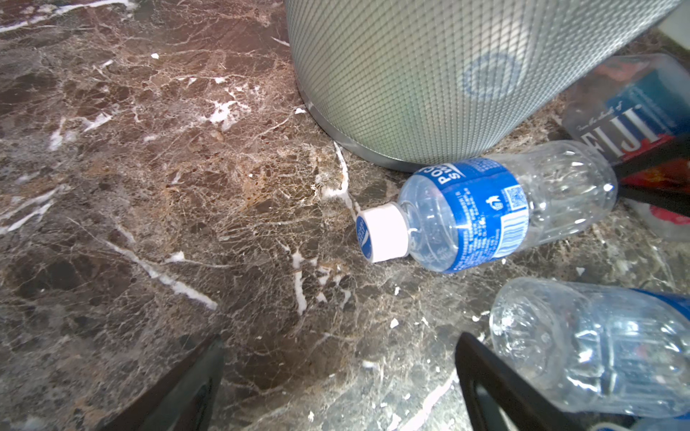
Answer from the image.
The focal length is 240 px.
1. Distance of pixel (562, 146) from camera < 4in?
no
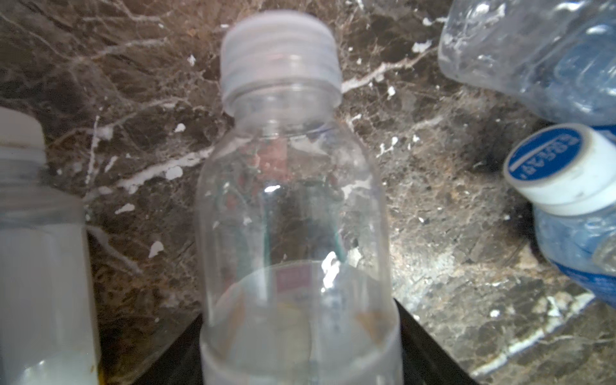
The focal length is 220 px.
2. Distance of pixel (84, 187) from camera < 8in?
yes
